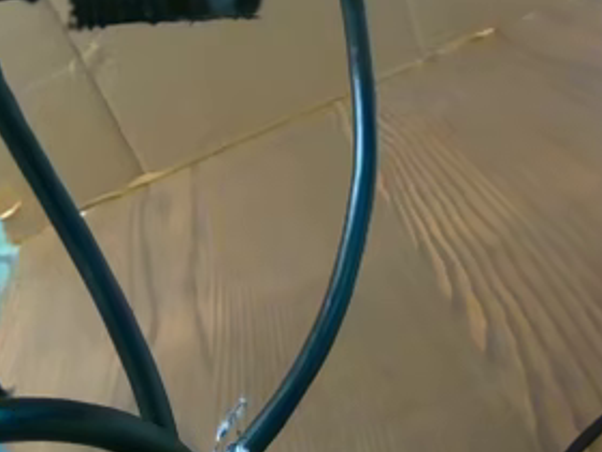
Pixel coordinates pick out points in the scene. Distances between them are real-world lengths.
### How far apart, point to point, are the spot at pixel (188, 136) and the spot at pixel (304, 276)?
Approximately 37.3 cm.

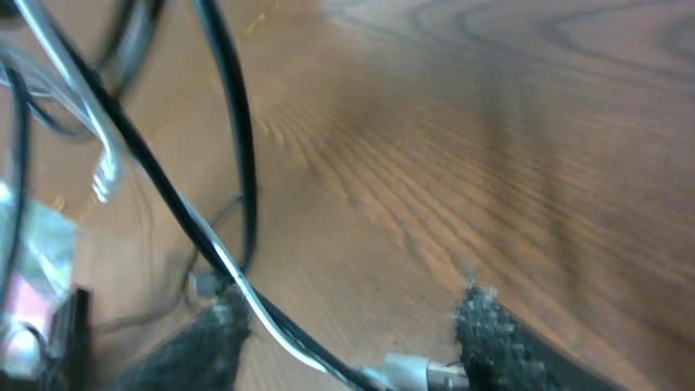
### How far apart, point to point, are the spot at pixel (474, 347) and the spot at pixel (530, 284)?
Approximately 15.9 cm.

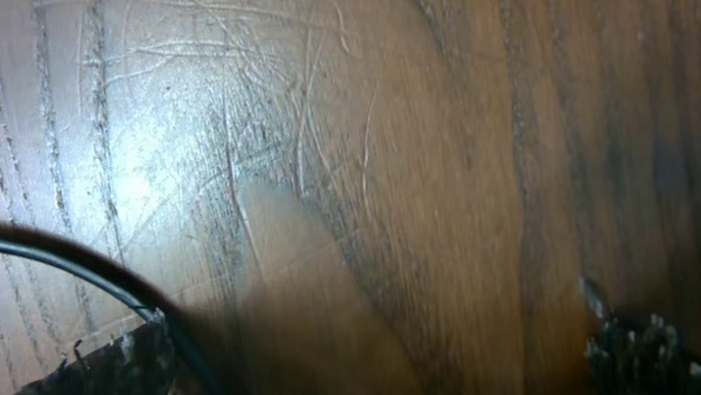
### How far apart, point to point, are the spot at pixel (103, 134) and the spot at pixel (693, 334)?
Approximately 13.4 cm.

